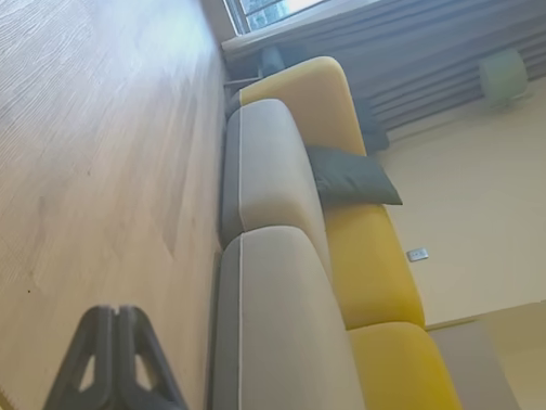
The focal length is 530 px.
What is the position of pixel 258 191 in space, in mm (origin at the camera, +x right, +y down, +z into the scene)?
(-67, -55, 2231)

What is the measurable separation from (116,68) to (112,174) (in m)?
0.44

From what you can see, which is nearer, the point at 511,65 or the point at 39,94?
the point at 39,94

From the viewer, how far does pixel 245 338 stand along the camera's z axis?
156.1cm

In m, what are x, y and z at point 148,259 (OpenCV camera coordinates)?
(-0.323, 0.141, 1.366)

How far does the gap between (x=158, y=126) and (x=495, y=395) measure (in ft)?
5.60

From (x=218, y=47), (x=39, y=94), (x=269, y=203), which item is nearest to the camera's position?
(x=39, y=94)

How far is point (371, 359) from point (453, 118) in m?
2.69

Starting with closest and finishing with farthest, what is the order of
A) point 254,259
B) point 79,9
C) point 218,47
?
point 79,9 < point 254,259 < point 218,47

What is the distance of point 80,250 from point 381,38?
349.3cm

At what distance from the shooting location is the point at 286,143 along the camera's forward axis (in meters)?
2.60

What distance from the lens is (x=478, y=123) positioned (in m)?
4.18

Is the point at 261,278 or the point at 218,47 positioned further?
the point at 218,47

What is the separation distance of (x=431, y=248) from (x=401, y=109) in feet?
5.00

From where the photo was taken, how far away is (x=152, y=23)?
2178 millimetres

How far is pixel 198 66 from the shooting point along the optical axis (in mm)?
2860

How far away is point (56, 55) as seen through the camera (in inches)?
47.43

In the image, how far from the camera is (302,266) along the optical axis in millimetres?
1794

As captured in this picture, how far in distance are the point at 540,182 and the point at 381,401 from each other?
2003 millimetres

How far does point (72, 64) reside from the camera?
1279 millimetres

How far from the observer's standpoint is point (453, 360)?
2.50 m

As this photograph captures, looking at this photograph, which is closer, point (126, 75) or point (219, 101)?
point (126, 75)

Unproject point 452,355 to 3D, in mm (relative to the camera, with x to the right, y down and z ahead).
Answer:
(760, 661, 2523)
